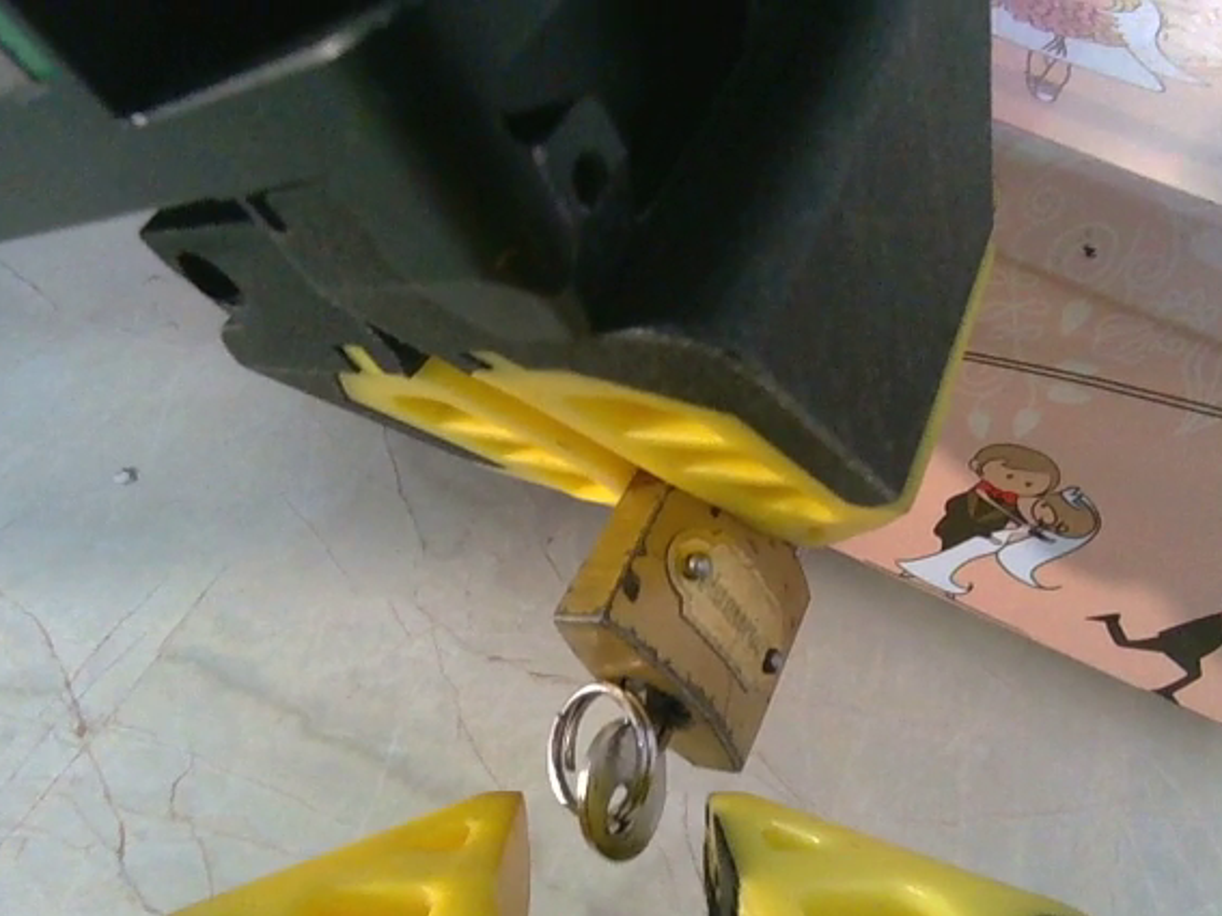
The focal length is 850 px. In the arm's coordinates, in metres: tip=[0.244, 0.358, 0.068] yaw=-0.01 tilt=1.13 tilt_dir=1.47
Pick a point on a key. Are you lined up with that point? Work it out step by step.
Key: at (619, 785)
Spot straight below the gripper: (617, 837)
Error right in the picture ≈ -0.001 m
Error up in the picture ≈ 0.004 m
Picture right, in the arm's axes = (cos(yaw), sin(yaw)) = (cos(-0.01), sin(-0.01)) = (1.000, -0.010)
Picture up, in the arm's axes = (-sin(yaw), cos(yaw)) = (0.010, 1.000)
Move = error right × picture right + error up × picture up = -0.001 × (1.000, -0.010) + 0.004 × (0.010, 1.000) = (-0.001, 0.004) m
New position = tip + move = (0.244, 0.358) + (-0.001, 0.004) = (0.243, 0.362) m
Length of the move = √((-0.001)² + 0.004²) = 0.004 m
Lined up (within 0.02 m)? 0.004 < 0.02, so yes
